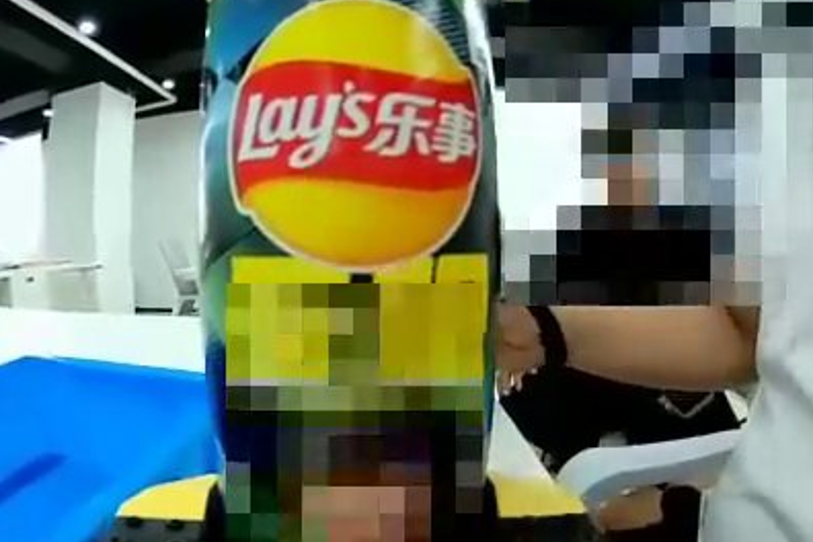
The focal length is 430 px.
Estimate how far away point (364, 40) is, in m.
0.063
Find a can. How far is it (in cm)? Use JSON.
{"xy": [347, 214], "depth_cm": 6.6}
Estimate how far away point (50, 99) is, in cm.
368.2
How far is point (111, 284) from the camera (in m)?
3.648
